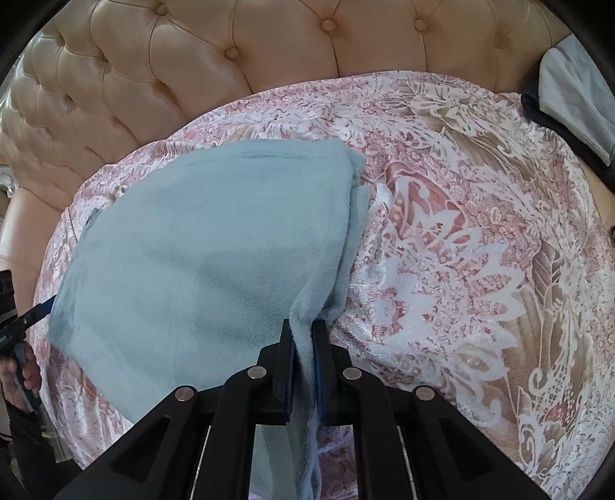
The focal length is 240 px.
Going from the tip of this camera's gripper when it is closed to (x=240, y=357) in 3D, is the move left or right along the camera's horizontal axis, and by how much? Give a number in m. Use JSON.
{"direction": "left", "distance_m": 0.037}

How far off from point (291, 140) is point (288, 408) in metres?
0.186

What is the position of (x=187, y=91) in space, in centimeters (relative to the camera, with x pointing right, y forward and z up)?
(-19.9, 28.8, 29.5)

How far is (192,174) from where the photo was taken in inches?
7.30

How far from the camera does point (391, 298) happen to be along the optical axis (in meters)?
0.130

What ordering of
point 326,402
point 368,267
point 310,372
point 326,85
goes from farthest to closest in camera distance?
1. point 326,85
2. point 368,267
3. point 310,372
4. point 326,402

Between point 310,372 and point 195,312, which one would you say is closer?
point 310,372

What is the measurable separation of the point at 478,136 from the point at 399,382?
0.229 m

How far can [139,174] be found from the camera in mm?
283

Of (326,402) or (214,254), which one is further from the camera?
(214,254)

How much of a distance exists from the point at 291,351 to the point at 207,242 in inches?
3.95

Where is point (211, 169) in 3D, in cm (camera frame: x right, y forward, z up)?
(-7.9, 18.0, 8.1)

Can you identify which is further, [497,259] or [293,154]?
[293,154]

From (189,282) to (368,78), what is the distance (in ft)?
1.015

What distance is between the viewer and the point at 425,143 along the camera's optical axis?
16.5 cm

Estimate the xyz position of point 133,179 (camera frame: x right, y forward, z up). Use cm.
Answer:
(-26.4, 28.1, 13.2)

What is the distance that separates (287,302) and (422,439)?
95mm

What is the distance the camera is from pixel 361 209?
0.151 meters

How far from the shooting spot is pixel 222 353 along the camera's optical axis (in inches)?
5.00

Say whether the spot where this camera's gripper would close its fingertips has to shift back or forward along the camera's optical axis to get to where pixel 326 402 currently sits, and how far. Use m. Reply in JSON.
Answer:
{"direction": "back", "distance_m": 0.061}

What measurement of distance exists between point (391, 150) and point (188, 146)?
10.05 inches

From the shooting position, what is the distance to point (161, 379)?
132 mm

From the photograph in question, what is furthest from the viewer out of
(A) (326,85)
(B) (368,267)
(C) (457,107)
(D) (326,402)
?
(A) (326,85)

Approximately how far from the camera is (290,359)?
8.6 cm

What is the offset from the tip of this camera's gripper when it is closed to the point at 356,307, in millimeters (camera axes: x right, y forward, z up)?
(28, 3, 12)

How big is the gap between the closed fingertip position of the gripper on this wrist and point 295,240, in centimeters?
5.1

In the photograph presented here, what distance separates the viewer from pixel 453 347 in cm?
11.1
